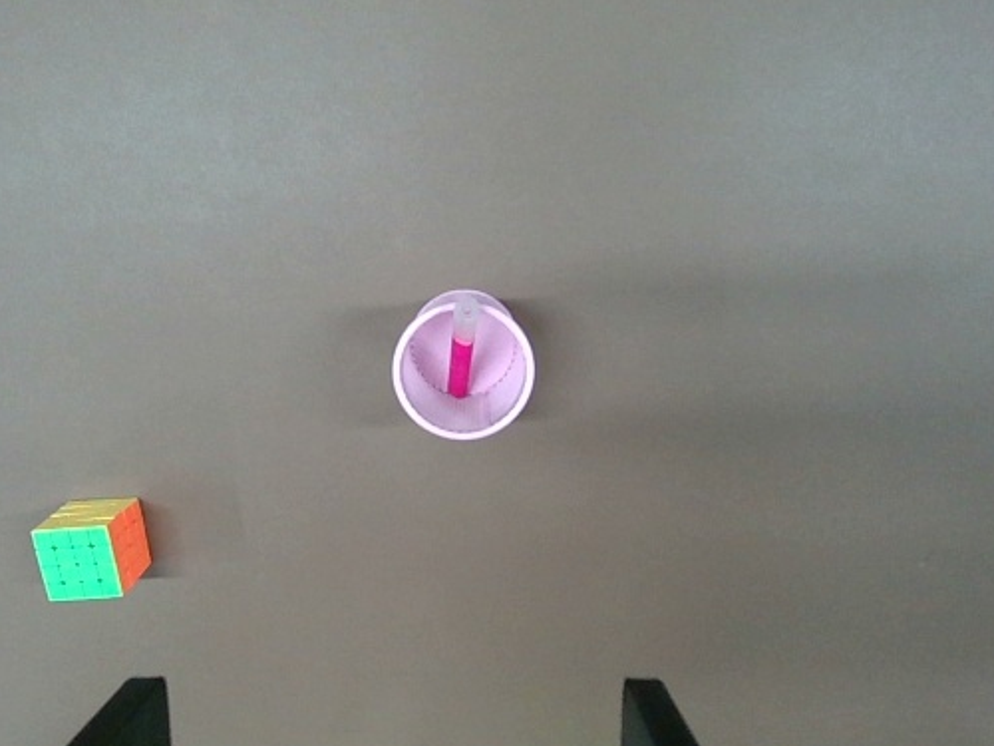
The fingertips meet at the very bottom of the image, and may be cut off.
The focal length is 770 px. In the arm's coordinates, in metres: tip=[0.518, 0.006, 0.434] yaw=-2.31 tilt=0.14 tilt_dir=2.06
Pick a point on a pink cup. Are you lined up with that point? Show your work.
Pink cup: at (464, 371)
Going straight down, the gripper lands at: (457, 392)
Gap right in the picture: about 0.006 m
Gap up in the picture: about 0.020 m
Picture right, in the arm's axes = (cos(yaw), sin(yaw)) = (cos(-2.31), sin(-2.31)) = (-0.674, -0.739)
Picture up, in the arm's axes = (-sin(yaw), cos(yaw)) = (0.739, -0.674)
Move = gap right * picture right + gap up * picture up = 0.006 * (-0.674, -0.739) + 0.020 * (0.739, -0.674) = (0.011, -0.018) m
New position = tip + move = (0.518, 0.006) + (0.011, -0.018) = (0.529, -0.012) m
Distance to move = sqrt(0.011^2 + (-0.018)^2) = 0.021 m
Lined up (within 0.02 m)? 0.021 >= 0.02, so no
